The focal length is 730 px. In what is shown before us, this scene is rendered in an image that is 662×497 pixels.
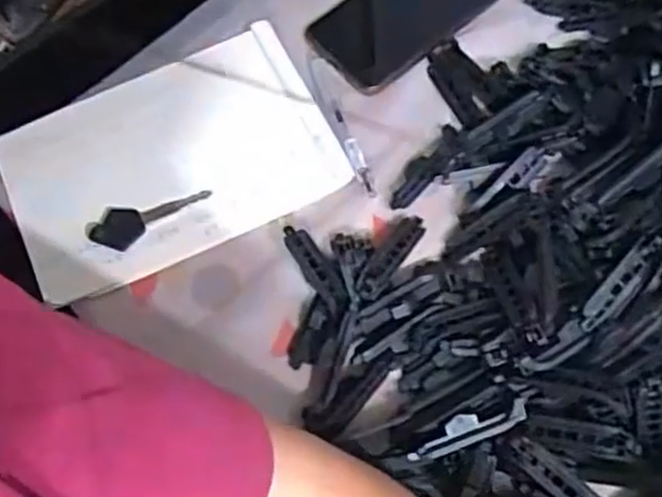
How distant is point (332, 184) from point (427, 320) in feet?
0.397

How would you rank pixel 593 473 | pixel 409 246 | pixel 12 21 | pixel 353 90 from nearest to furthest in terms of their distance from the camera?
1. pixel 593 473
2. pixel 409 246
3. pixel 353 90
4. pixel 12 21

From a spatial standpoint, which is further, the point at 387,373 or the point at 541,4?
the point at 541,4

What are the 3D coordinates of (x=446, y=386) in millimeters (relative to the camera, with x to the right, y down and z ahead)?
(72, 86, 453)

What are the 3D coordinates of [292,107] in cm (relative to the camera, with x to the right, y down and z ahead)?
(-2.7, -10.1, 52.7)

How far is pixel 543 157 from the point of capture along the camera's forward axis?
1.641ft

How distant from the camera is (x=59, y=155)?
0.534 meters

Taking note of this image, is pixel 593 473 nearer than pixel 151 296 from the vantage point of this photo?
Yes

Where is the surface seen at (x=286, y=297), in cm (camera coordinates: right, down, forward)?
(-2.9, 3.2, 47.3)

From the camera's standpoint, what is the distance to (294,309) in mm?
474

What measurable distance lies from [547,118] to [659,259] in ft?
0.417

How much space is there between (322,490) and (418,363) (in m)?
0.150

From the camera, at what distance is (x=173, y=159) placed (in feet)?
1.726

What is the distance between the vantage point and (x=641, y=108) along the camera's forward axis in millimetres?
491

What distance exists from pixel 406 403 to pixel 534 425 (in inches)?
3.08

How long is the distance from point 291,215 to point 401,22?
0.176 meters

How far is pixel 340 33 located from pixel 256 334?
0.791ft

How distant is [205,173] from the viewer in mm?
522

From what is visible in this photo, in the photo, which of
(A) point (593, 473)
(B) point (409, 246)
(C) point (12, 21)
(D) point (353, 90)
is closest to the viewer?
(A) point (593, 473)

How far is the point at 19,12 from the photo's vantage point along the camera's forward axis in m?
1.131

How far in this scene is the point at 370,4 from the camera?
56.6 cm

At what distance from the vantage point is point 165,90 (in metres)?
0.545

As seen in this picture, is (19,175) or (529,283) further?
(19,175)
